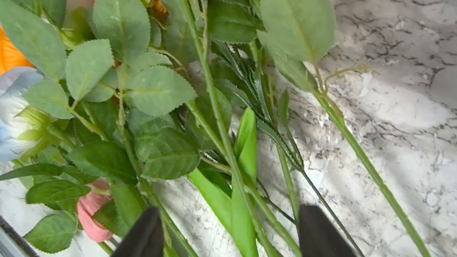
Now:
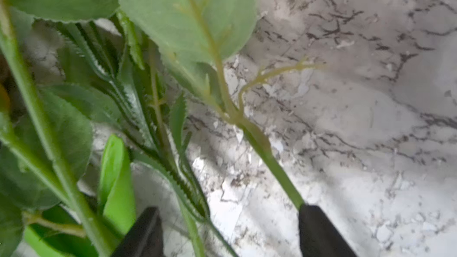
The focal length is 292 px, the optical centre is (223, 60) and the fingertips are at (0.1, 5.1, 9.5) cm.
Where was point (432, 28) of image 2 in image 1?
[453, 51]
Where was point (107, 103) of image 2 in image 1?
[242, 94]
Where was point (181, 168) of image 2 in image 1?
[286, 134]
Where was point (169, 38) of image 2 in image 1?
[288, 49]
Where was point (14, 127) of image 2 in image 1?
[195, 101]
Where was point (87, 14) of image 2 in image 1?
[241, 40]
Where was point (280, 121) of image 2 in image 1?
[349, 113]
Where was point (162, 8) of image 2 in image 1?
[286, 34]
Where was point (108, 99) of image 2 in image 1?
[242, 92]
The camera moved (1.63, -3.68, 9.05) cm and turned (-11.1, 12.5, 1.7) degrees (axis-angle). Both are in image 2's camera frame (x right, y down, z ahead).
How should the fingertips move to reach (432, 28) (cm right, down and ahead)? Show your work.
In image 1: (453, 51)
Lens distortion: small
Without the rotation = (453, 51) rotated by (11.1, -12.5, -1.7) degrees = (367, -7)
Shift in x = 367 − 432 = -65 px
Pixels from centre = 367 − 223 = 144 px
Depth = (focal length × move right − pixels from centre × move ahead) / shift = (292 × 1.63 − 144 × 9.05) / (-65) = (475.96 − 1303.2) / (-65) = -827.24 / (-65) = 12.7 cm
Right of the camera = (x − centre x) × depth / focal length = (432 − 223) × 12.7 / 292 = 9.1 cm
Down from the camera = (y − centre y) × depth / focal length = (28 − 60) × 12.7 / 292 = -1.4 cm
Offset = (right, down, depth) − fingertips = (9.1, -1.4, 12.7) − (0.1, 5.1, 9.5) = (9.0, -6.5, 3.2) cm
Would the fingertips close on that exact spot? no
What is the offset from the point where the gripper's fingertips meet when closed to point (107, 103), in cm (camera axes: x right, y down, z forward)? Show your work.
In image 1: (242, 94)
Lens distortion: small
Without the rotation = (242, 94) rotated by (11.1, -12.5, -1.7) degrees = (178, 37)
Shift in x = 178 − 107 = 71 px
Pixels from centre = 178 − 223 = -45 px
Depth = (focal length × move right − pixels from centre × move ahead) / shift = (292 × 1.63 − (-45) × 9.05) / 71 = (475.96 − (-407.25)) / 71 = 883.21 / 71 = 12.4 cm
Right of the camera = (x − centre x) × depth / focal length = (107 − 223) × 12.4 / 292 = -4.9 cm
Down from the camera = (y − centre y) × depth / focal length = (103 − 60) × 12.4 / 292 = 1.8 cm
Offset = (right, down, depth) − fingertips = (-4.9, 1.8, 12.4) − (0.1, 5.1, 9.5) = (-5.0, -3.3, 2.9) cm
Would the fingertips close on that exact spot? no
